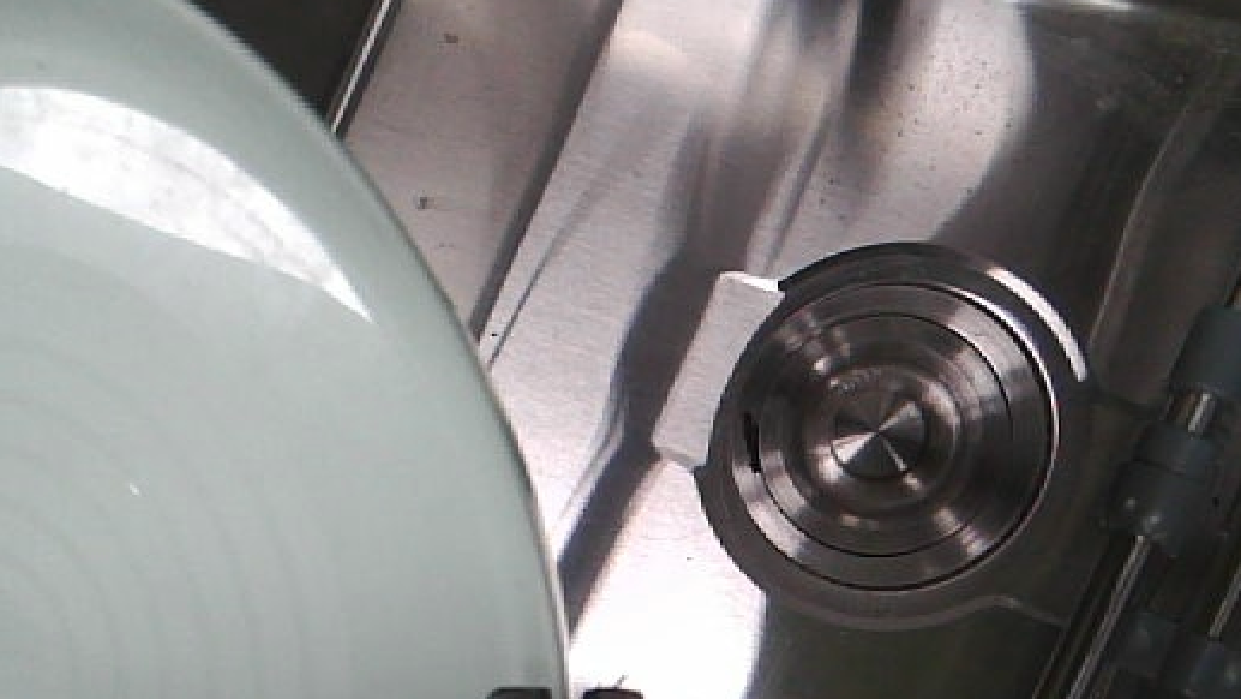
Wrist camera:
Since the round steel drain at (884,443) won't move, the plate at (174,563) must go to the right in the image to meet it.
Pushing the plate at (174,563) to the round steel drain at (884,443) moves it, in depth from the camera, farther
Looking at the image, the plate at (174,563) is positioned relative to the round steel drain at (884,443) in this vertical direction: down.
